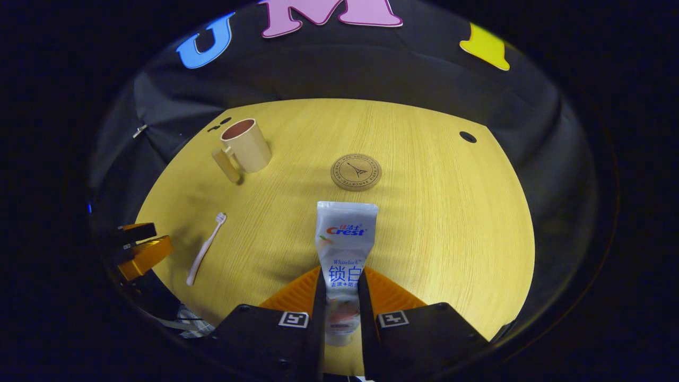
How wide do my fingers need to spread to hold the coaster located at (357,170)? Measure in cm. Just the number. 9.2
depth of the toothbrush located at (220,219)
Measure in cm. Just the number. 25.0
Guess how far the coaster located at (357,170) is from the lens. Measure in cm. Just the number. 30.7
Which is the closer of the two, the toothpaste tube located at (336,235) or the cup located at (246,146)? toothpaste tube
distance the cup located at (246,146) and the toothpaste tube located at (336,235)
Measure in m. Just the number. 0.250
